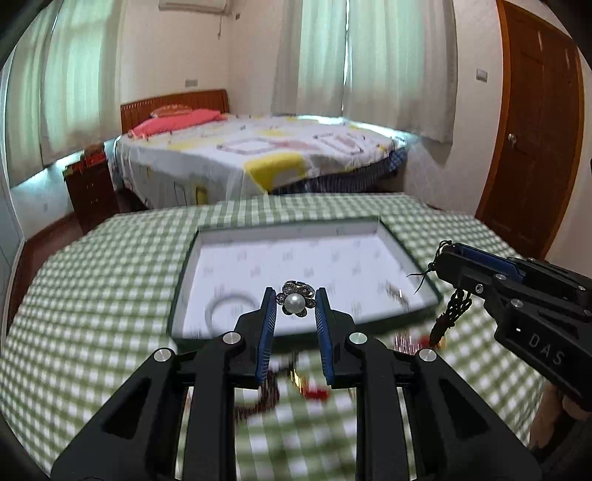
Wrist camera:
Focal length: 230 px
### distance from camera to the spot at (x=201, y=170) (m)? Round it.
I'd say 0.66 m.

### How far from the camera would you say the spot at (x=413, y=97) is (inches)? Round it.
The spot at (x=413, y=97) sits about 49 in away.

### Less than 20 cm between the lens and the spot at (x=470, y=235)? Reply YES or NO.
NO

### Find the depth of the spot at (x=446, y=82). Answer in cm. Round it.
Close to 100 cm.

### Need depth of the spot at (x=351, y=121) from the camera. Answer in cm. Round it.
163 cm or so.

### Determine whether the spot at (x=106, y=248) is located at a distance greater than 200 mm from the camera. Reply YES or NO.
YES

